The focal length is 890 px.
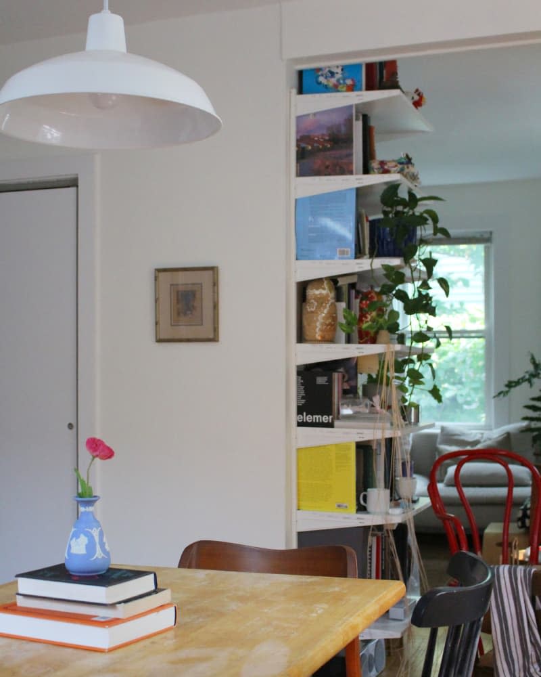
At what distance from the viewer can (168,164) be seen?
4043mm

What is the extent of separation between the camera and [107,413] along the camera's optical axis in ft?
13.5

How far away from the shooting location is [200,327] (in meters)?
3.96

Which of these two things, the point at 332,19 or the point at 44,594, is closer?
the point at 44,594

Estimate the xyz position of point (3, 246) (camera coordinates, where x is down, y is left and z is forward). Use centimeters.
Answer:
(-46, 132, 440)

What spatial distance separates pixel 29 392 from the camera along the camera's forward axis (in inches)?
170

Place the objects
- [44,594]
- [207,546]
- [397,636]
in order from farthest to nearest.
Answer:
[397,636], [207,546], [44,594]

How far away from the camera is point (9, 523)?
4312 millimetres

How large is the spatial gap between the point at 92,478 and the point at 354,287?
1.50m

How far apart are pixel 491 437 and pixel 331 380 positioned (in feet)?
12.4

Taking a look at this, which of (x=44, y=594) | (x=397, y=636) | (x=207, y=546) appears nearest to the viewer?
(x=44, y=594)

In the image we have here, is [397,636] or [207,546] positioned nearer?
[207,546]

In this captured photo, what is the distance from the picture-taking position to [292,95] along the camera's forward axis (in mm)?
3887

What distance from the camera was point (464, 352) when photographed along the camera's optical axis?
7.93 metres

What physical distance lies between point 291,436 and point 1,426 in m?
1.50

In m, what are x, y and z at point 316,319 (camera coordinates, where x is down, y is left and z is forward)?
(-0.08, -0.20, 3.82)

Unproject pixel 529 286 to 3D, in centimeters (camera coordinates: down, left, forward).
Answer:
(-45, -223, 768)

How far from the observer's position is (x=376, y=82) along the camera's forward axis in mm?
3930

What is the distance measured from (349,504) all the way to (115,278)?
4.84 feet

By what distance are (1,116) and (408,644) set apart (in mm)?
3194

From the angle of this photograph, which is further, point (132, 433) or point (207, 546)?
point (132, 433)

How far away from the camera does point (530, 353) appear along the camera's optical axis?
24.9 feet

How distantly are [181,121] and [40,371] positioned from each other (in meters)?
2.57
